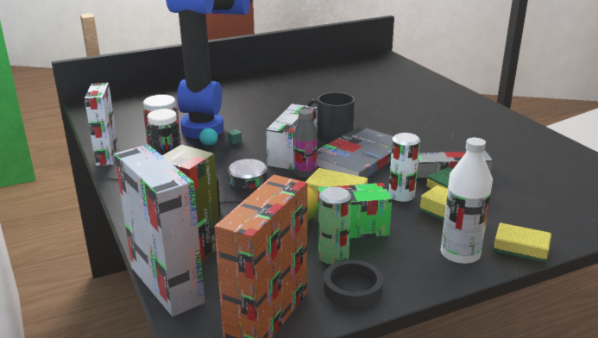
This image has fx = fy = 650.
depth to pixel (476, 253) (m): 1.12
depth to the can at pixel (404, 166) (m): 1.27
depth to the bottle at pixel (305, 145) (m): 1.37
